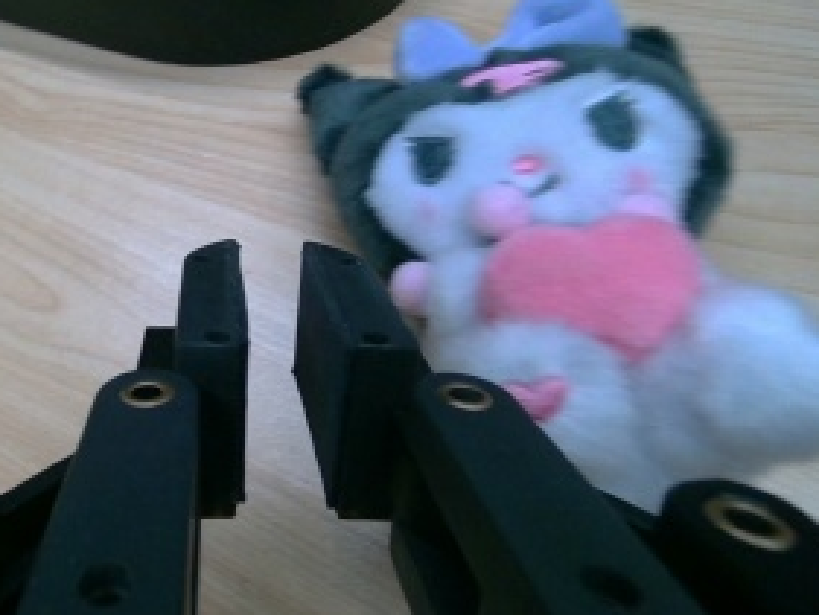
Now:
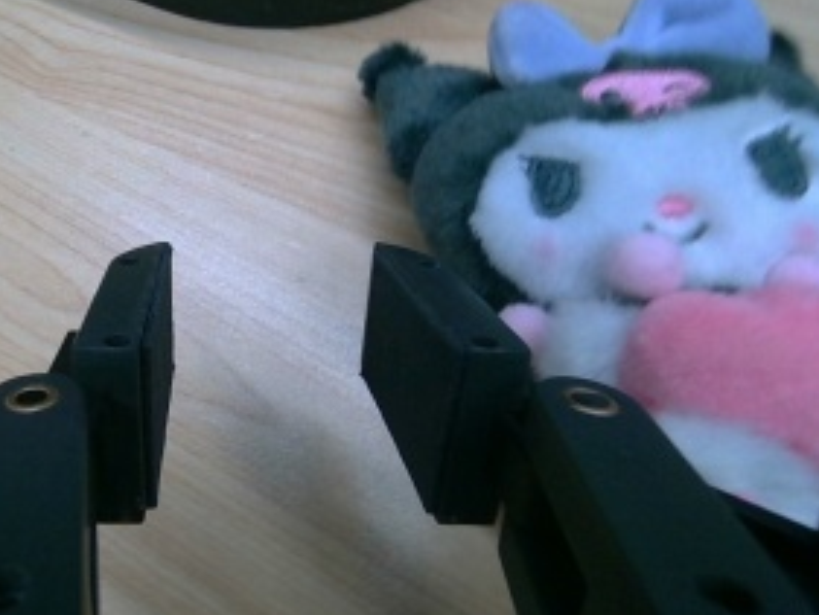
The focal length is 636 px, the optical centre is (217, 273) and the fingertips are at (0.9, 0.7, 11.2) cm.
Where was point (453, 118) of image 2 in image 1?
[360, 116]
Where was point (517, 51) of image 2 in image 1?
[411, 55]
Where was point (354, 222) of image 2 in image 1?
[294, 221]
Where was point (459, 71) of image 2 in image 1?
[373, 81]
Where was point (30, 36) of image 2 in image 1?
[17, 87]
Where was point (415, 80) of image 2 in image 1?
[337, 92]
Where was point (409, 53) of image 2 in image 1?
[335, 72]
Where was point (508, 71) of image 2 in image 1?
[403, 73]
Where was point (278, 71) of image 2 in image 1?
[231, 100]
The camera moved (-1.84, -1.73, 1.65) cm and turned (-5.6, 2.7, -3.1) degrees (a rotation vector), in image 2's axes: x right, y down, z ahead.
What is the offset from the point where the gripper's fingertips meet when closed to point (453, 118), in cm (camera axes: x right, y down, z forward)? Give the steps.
Match in image 1: (360, 116)
Lens distortion: small
Without the rotation = (360, 116) rotated by (5.6, -2.7, 3.1) degrees = (343, 58)
Shift in x = 343 − 453 = -110 px
Pixels from centre = 343 − 217 = 126 px
Depth = (focal length × move right − pixels from centre × move ahead) / shift = (636 × (-1.84) − 126 × 1.65) / (-110) = (-1170.24 − 207.9) / (-110) = -1378.14 / (-110) = 12.5 cm
Right of the camera = (x − centre x) × depth / focal length = (453 − 217) × 12.5 / 636 = 4.6 cm
Down from the camera = (y − centre y) × depth / focal length = (118 − 273) × 12.5 / 636 = -3.0 cm
From the fingertips = (right, down, depth) − fingertips = (4.6, -3.0, 12.5) − (0.9, 0.7, 11.2) = (3.7, -3.7, 1.3) cm
If I closed now, would that point be between the fingertips? no
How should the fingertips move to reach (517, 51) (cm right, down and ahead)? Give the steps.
Match in image 1: (411, 55)
Lens distortion: small
Without the rotation = (411, 55) rotated by (5.6, -2.7, 3.1) degrees = (399, -3)
Shift in x = 399 − 517 = -118 px
Pixels from centre = 399 − 217 = 182 px
Depth = (focal length × move right − pixels from centre × move ahead) / shift = (636 × (-1.84) − 182 × 1.65) / (-118) = (-1170.24 − 300.3) / (-118) = -1470.54 / (-118) = 12.5 cm
Right of the camera = (x − centre x) × depth / focal length = (517 − 217) × 12.5 / 636 = 5.9 cm
Down from the camera = (y − centre y) × depth / focal length = (51 − 273) × 12.5 / 636 = -4.4 cm
From the fingertips = (right, down, depth) − fingertips = (5.9, -4.4, 12.5) − (0.9, 0.7, 11.2) = (5.0, -5.1, 1.3) cm
If I closed now, would that point be between the fingertips? no
